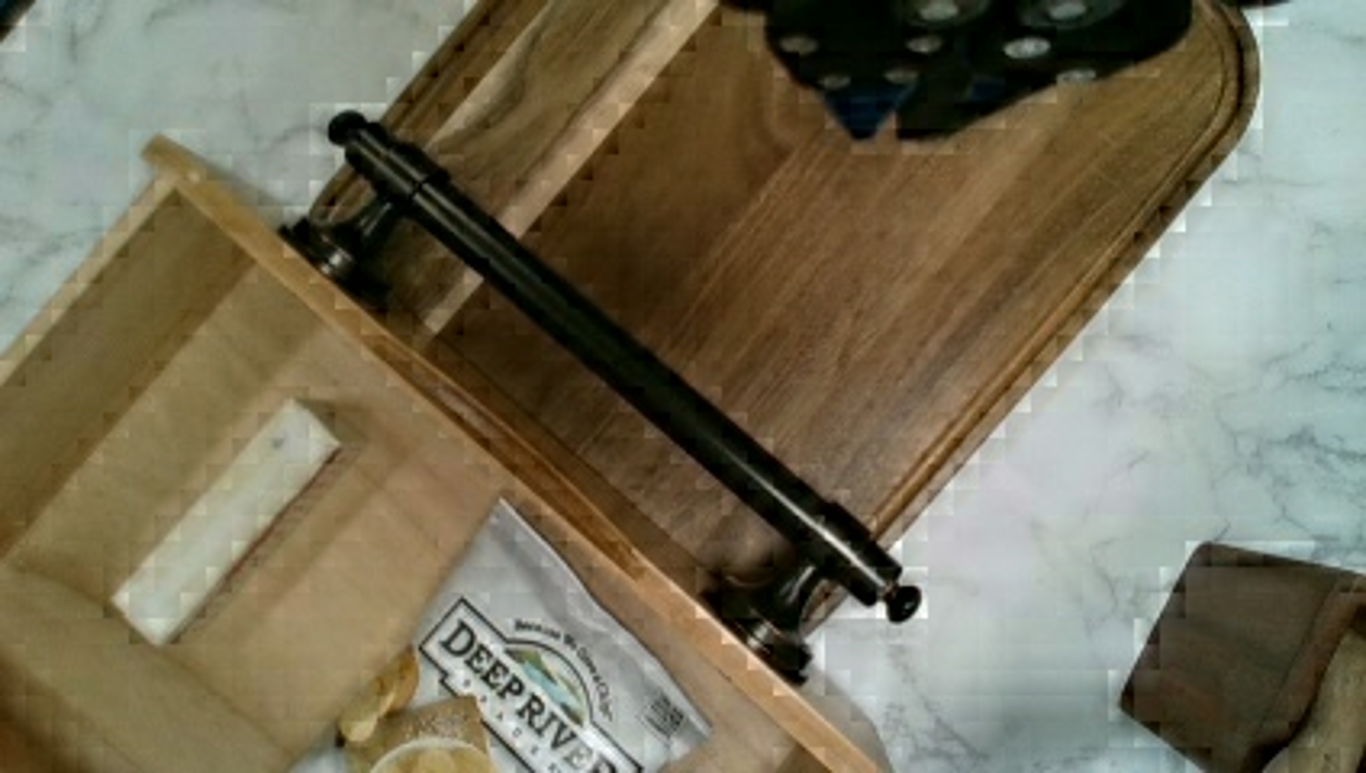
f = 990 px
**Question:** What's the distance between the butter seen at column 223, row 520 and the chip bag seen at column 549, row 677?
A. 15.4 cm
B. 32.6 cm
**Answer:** A

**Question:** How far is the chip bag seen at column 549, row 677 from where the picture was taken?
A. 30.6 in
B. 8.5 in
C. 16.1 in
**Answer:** C

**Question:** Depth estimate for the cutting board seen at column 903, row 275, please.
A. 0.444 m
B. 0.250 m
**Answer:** A

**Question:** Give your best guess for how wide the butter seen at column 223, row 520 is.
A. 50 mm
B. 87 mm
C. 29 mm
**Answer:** C

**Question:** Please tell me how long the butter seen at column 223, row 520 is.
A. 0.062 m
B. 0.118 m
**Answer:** B

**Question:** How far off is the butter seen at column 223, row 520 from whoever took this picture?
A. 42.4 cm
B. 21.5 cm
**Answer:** A

